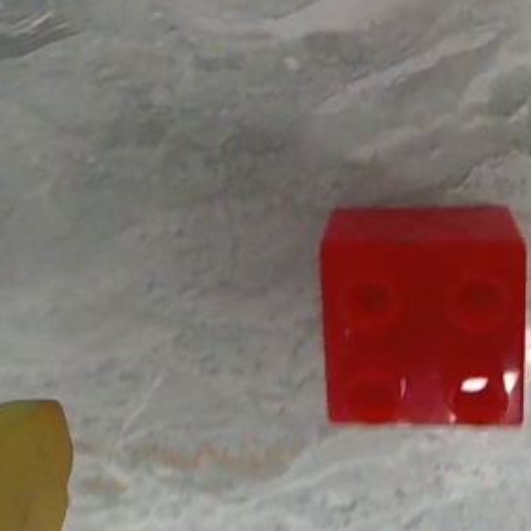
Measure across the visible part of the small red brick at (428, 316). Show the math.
Real span ≈ 3.1 cm
Edge pixels: (322, 316), (524, 316)
Span in the image = 524 - 322 = 202 px
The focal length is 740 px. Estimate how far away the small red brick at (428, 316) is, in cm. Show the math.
Distance = focal length * real span / span in the image = 740 * 3.1 / 202 = 11.4 cm
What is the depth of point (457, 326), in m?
0.110
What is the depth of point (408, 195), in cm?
12.9
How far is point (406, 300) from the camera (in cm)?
11.2
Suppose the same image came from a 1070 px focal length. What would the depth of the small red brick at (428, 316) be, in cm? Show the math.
Distance = focal length * real span / span in the image = 1070 * 3.1 / 202 = 16.4 cm
